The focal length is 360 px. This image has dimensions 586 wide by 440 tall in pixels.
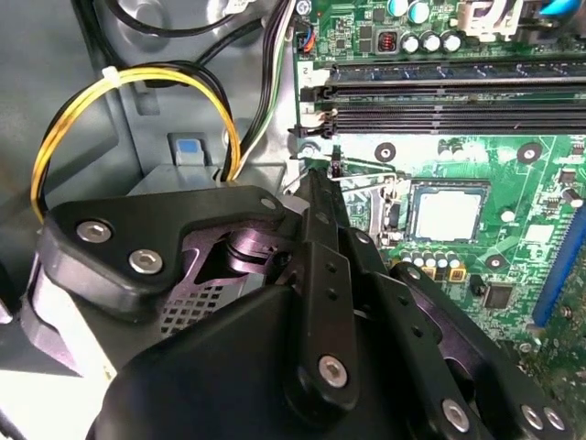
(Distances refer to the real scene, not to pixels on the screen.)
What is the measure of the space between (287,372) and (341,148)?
0.522 feet

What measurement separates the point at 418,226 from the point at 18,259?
20.6cm

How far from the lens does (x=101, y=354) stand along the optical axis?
0.064 meters

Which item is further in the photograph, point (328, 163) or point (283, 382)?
point (328, 163)

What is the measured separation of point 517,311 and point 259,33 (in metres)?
0.247

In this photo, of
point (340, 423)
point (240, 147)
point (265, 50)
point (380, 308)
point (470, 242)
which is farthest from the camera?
point (470, 242)

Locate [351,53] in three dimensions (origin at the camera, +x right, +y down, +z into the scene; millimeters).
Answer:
(29, -80, 178)

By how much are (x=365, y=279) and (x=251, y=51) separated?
14.4 centimetres

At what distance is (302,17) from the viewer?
171mm

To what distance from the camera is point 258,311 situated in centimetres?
7.9

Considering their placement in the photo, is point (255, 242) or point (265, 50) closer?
point (255, 242)

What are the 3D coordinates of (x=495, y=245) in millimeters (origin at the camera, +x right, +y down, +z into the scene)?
(128, 18, 225)

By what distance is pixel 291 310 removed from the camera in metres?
0.083

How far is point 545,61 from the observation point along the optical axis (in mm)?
160

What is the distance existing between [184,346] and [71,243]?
2.9 centimetres

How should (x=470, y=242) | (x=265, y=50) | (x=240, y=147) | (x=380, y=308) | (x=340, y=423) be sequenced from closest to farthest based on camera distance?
(x=340, y=423)
(x=380, y=308)
(x=265, y=50)
(x=240, y=147)
(x=470, y=242)

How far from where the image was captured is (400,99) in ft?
0.611

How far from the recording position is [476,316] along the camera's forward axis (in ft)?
0.852

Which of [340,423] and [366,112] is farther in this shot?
[366,112]

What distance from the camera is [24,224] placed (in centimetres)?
15.5

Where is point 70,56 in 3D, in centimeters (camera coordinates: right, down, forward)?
(-11.0, -8.0, 17.8)

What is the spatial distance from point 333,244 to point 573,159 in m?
0.160

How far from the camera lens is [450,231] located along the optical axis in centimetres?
21.8
